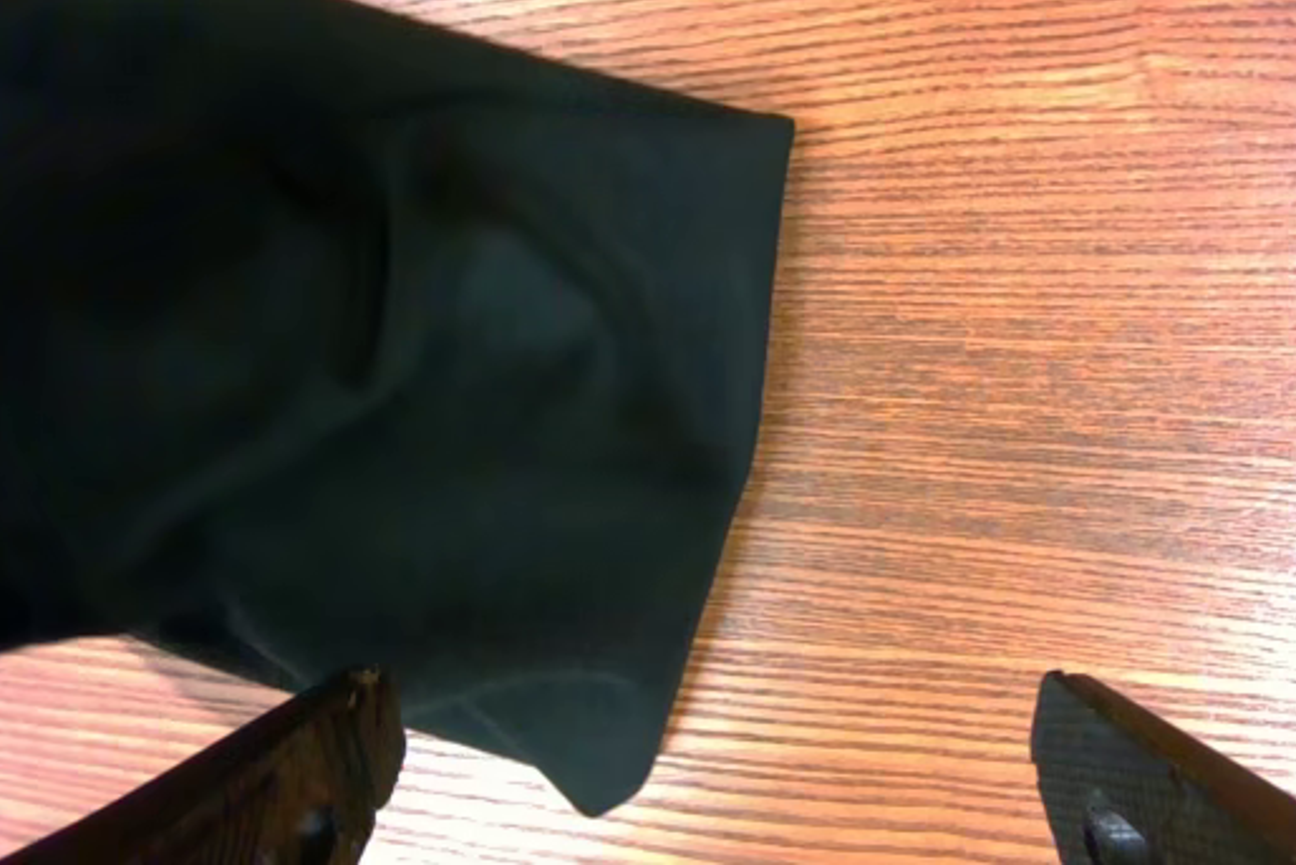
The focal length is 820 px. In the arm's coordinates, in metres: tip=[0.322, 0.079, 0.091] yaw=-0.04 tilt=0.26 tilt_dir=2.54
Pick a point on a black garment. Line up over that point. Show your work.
Black garment: pixel (346, 258)
Going straight down, the gripper lands at: (815, 436)
Error right in the image ≈ -0.116 m
Error up in the image ≈ 0.039 m
Image right, in the arm's axes = (cos(yaw), sin(yaw)) = (cos(-0.04), sin(-0.04)) = (0.999, -0.040)
Image up, in the arm's axes = (-sin(yaw), cos(yaw)) = (0.040, 0.999)
Move = error right · image right + error up · image up = -0.116 · (0.999, -0.040) + 0.039 · (0.040, 0.999) = (-0.114, 0.044) m
New position = tip + move = (0.322, 0.079) + (-0.114, 0.044) = (0.208, 0.123) m
Length of the move = √((-0.114)² + 0.044²) = 0.122 m
Lined up to begin with (within 0.02 m)? 0.122 ≥ 0.02, so no
